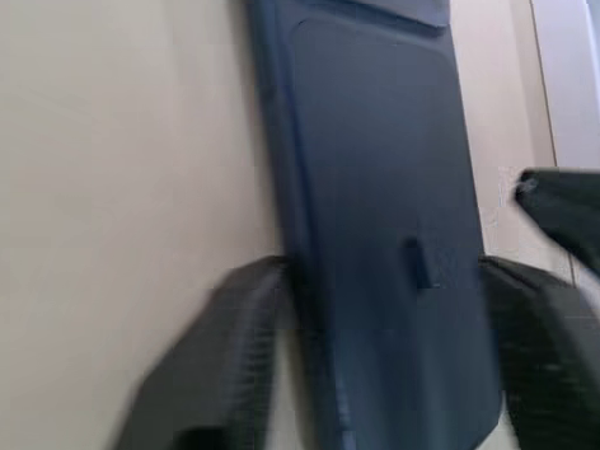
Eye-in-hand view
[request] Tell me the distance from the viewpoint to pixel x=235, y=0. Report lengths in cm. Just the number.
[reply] 11
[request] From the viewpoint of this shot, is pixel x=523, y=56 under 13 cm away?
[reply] nope
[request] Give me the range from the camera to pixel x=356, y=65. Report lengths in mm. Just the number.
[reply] 123
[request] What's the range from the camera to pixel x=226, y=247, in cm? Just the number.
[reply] 10
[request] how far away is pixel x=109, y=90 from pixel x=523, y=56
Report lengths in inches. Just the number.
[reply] 7
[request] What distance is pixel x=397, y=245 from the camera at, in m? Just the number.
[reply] 0.13
